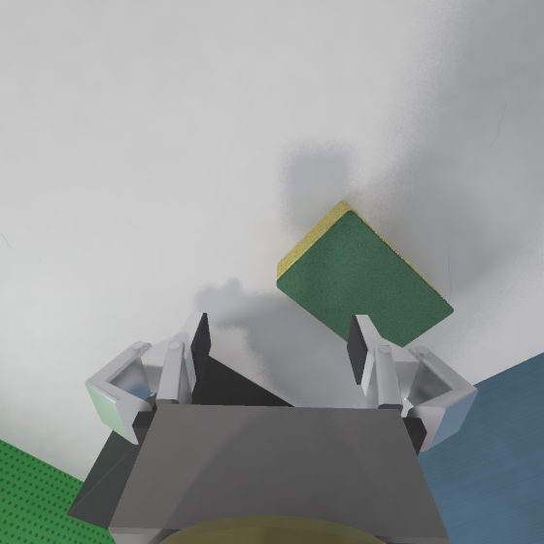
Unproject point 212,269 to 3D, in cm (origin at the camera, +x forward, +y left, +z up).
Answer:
(22.5, 4.6, 0.2)

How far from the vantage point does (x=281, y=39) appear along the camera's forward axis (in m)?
0.160

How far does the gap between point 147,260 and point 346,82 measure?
178 mm

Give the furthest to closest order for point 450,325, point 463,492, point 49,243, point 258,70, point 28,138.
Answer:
1. point 463,492
2. point 450,325
3. point 49,243
4. point 28,138
5. point 258,70

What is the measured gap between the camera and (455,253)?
0.213 meters

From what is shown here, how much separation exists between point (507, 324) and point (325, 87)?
0.753ft

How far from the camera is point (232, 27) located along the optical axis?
15.8 cm

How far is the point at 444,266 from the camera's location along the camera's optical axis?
0.218 meters

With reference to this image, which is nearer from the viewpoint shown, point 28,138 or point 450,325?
point 28,138

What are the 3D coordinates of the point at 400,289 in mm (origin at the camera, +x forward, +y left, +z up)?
(192, -84, -12)

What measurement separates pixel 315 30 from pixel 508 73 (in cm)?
11.0

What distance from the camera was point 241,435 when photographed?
3.15 inches

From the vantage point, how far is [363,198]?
19.7 centimetres

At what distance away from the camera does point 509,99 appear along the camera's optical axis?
16.9 centimetres

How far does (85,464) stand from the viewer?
0.349 m

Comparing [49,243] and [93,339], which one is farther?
[93,339]

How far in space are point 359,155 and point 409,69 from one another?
0.050 metres
